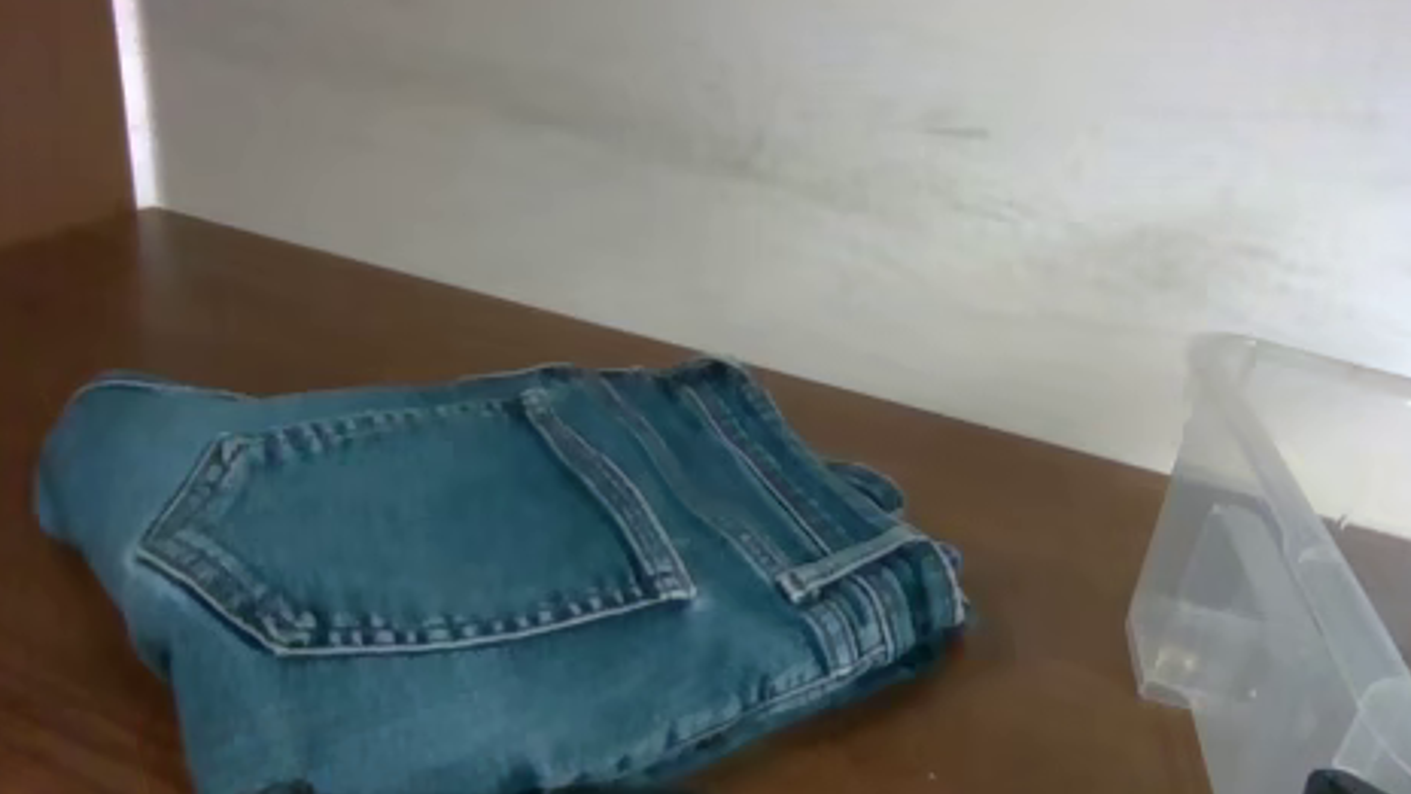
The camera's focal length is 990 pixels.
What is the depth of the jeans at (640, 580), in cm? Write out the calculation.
Physical size ≈ 28.0 cm
Edge pixels: (110, 594), (955, 572)
Size in pixels = sqrt((955 - 110)^2 + (594 - 572)^2) = 845 px
Depth = focal length * physical size / size in pixels = 990 * 28.0 / 845 = 32.8 cm
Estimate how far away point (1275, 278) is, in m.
0.559
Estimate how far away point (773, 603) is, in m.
0.341
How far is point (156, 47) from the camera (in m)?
0.627
